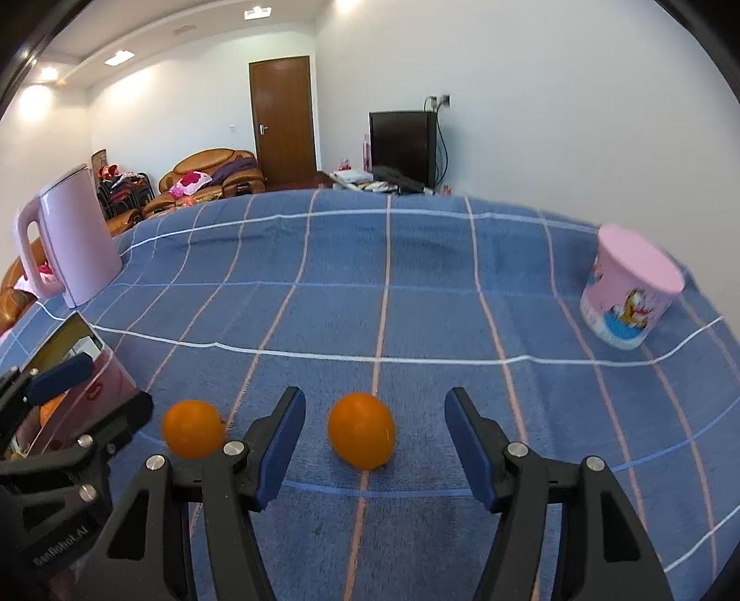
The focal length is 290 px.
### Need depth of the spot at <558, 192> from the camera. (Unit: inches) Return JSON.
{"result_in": 32.6}

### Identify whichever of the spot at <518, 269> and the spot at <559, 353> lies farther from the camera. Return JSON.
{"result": "spot at <518, 269>"}

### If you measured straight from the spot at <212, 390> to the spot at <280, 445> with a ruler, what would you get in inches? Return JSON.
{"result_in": 4.8}

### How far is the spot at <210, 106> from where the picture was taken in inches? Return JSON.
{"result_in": 101.3}

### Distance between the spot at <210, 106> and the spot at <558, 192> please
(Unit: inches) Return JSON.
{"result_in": 164.2}

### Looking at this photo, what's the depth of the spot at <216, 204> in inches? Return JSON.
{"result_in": 12.9}

